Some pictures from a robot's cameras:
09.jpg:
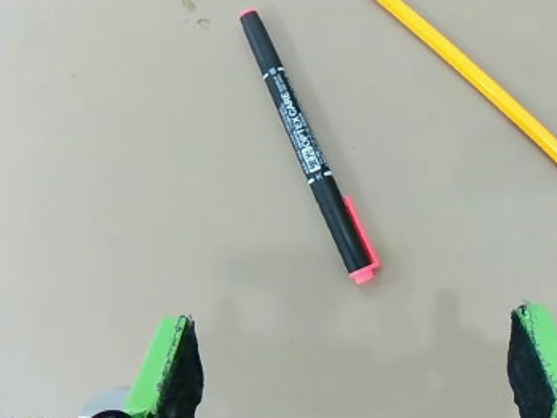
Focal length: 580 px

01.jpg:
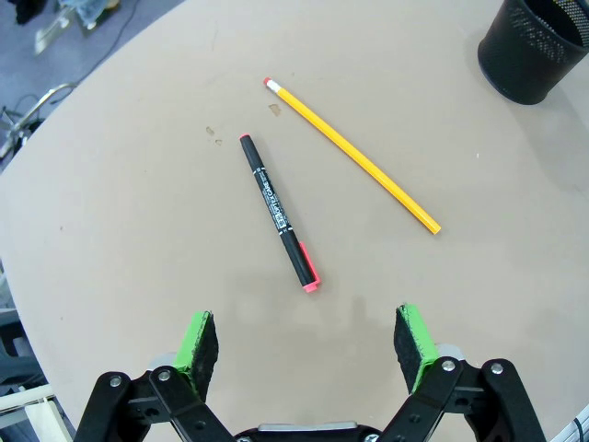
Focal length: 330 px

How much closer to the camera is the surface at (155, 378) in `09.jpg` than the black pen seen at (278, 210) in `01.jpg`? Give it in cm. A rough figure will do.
13 centimeters
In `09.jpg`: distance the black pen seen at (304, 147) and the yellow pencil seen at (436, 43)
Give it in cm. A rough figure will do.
7 centimeters
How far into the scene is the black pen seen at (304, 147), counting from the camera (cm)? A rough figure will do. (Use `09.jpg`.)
25 centimeters
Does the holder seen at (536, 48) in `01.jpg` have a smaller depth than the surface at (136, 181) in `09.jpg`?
yes
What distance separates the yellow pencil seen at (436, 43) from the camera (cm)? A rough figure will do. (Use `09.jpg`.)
24 centimeters
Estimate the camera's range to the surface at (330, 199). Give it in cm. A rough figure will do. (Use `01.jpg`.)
25 centimeters
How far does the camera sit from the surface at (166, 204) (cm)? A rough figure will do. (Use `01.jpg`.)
27 centimeters
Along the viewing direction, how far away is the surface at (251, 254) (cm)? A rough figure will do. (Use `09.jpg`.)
26 centimeters
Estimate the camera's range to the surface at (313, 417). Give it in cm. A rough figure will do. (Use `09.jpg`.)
25 centimeters
